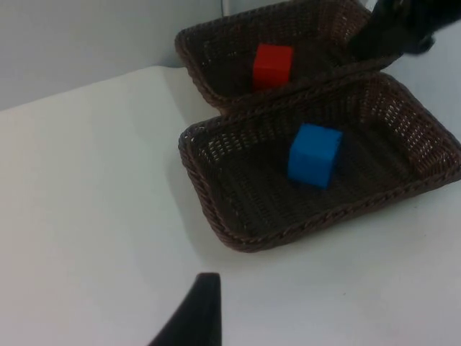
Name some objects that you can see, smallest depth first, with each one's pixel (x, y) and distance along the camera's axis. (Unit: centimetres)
blue cube: [314, 150]; 49.9 cm
brown wicker basket: [393, 150]; 56.1 cm
red cube: [272, 64]; 59.8 cm
brown wicker basket: [218, 55]; 68.7 cm

